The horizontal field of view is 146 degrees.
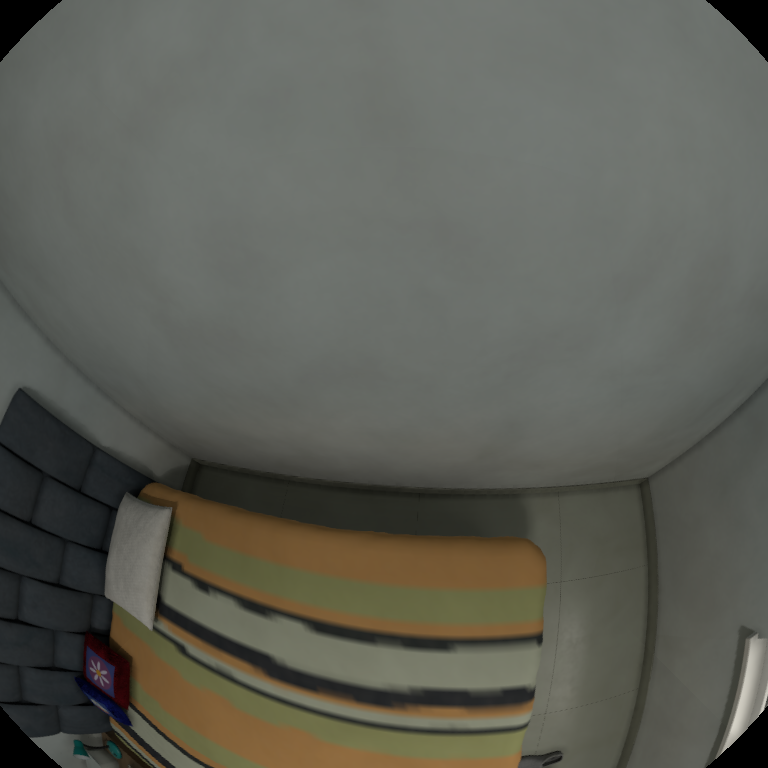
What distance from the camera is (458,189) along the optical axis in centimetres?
34.7

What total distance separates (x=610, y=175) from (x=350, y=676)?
4.636 feet

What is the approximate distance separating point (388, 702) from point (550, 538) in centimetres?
114.1

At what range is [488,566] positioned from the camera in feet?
2.786

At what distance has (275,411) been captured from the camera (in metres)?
0.975

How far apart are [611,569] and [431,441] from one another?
135.4 cm

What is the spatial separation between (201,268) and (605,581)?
2.105m

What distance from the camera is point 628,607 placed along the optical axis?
0.928 m

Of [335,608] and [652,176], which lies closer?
[652,176]

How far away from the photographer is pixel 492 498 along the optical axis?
1496mm

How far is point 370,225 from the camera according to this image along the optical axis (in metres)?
0.414

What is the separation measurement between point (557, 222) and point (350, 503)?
1.621 meters

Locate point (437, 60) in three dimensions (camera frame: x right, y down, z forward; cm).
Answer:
(6.2, -37.4, 20.0)

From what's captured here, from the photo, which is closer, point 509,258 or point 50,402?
point 509,258

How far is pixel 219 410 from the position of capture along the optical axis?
1044 millimetres

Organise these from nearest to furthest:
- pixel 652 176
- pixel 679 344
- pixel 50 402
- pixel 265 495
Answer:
pixel 652 176 < pixel 679 344 < pixel 50 402 < pixel 265 495

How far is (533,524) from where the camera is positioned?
1.364 meters

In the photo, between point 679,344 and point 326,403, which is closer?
point 679,344

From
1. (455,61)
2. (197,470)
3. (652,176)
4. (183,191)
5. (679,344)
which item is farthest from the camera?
(197,470)

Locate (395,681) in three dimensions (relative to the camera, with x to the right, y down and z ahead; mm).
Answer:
(38, 982, 651)

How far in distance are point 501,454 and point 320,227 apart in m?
0.978

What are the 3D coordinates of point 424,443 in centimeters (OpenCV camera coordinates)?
(14.2, 20.8, 103.7)

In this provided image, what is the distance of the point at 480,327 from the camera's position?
561 mm
